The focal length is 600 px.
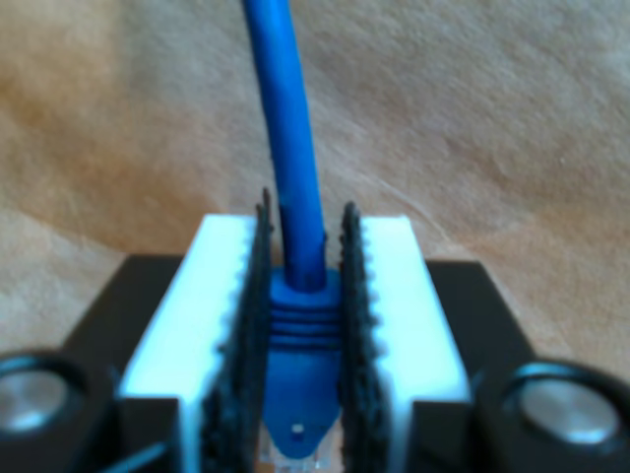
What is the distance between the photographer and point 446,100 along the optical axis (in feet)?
0.303

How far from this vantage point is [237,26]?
0.291ft

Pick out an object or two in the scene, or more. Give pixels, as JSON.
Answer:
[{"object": "cable", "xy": [296, 178]}]

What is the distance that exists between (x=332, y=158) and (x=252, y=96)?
0.053 ft

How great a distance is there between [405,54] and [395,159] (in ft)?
0.053

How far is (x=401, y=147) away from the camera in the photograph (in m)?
0.096

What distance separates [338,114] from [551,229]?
0.040m

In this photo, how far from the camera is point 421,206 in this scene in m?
0.100

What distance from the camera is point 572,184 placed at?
0.313ft

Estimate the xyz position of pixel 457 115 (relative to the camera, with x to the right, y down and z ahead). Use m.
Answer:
(0.021, -0.018, 0.093)

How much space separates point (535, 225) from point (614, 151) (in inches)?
0.64

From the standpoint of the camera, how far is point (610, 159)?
93 mm

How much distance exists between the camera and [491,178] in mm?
97

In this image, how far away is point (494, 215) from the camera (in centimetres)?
9.9

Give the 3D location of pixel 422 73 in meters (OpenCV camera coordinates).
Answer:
(0.015, -0.024, 0.091)
